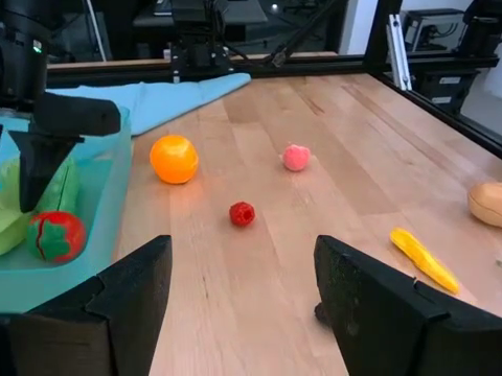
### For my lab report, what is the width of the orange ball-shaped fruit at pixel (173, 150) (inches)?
I'd estimate 2.0 inches.

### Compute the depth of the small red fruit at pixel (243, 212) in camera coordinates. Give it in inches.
That's 12.8 inches.

